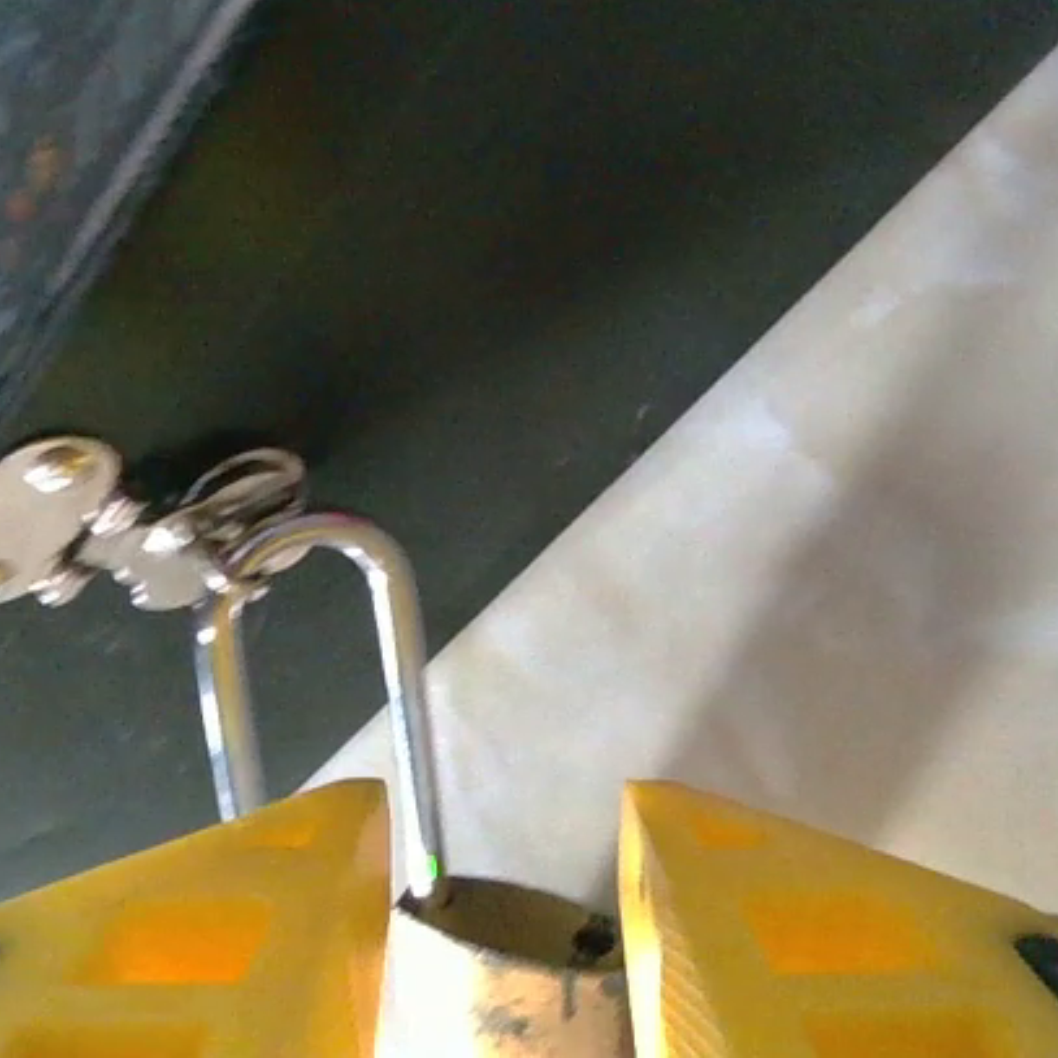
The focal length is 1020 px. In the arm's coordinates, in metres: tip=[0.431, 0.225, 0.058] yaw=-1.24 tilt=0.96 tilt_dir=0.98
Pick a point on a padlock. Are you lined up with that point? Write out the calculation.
Padlock: at (500, 994)
Going straight down, the gripper lands at: (741, 788)
Error right in the image ~ -0.018 m
Error up in the image ~ -0.022 m
Image right, in the arm's axes = (cos(yaw), sin(yaw)) = (cos(-1.24), sin(-1.24)) = (0.325, -0.946)
Image up, in the arm's axes = (-sin(yaw), cos(yaw)) = (0.946, 0.325)
Move = error right * image right + error up * image up = -0.018 * (0.325, -0.946) + (-0.022) * (0.946, 0.325) = (-0.027, 0.010) m
Target = tip + move = (0.431, 0.225) + (-0.027, 0.010) = (0.404, 0.235) m
Length of the move = sqrt((-0.027)**2 + 0.010**2) = 0.029 m
Lined up (within 0.02 m)? 0.029 >= 0.02, so no
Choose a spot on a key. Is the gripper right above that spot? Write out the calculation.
Key: at (19, 531)
Going straight down, the gripper lands at: (741, 788)
Error right in the image ~ -0.026 m
Error up in the image ~ 0.025 m
Image right, in the arm's axes = (cos(yaw), sin(yaw)) = (cos(-1.24), sin(-1.24)) = (0.325, -0.946)
Image up, in the arm's axes = (-sin(yaw), cos(yaw)) = (0.946, 0.325)
Move = error right * image right + error up * image up = -0.026 * (0.325, -0.946) + 0.025 * (0.946, 0.325) = (0.015, 0.033) m
Target = tip + move = (0.431, 0.225) + (0.015, 0.033) = (0.446, 0.258) m
Length of the move = sqrt(0.015**2 + 0.033**2) = 0.036 m
Lined up (within 0.02 m)? 0.036 >= 0.02, so no
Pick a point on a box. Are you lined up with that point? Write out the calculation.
Box: at (656, 123)
Going straight down, the gripper lands at: (741, 788)
Error right in the image ~ 0.023 m (measured parallel to the ground, though from here the point appears left of the landing spot)
Error up in the image ~ 0.060 m
Image right, in the arm's axes = (cos(yaw), sin(yaw)) = (cos(-1.24), sin(-1.24)) = (0.325, -0.946)
Image up, in the arm's axes = (-sin(yaw), cos(yaw)) = (0.946, 0.325)
Move = error right * image right + error up * image up = 0.023 * (0.325, -0.946) + 0.060 * (0.946, 0.325) = (0.064, -0.002) m
Target = tip + move = (0.431, 0.225) + (0.064, -0.002) = (0.495, 0.223) m
Length of the move = sqrt(0.064**2 + (-0.002)**2) = 0.064 m
Lined up (within 0.02 m)? 0.064 >= 0.02, so no
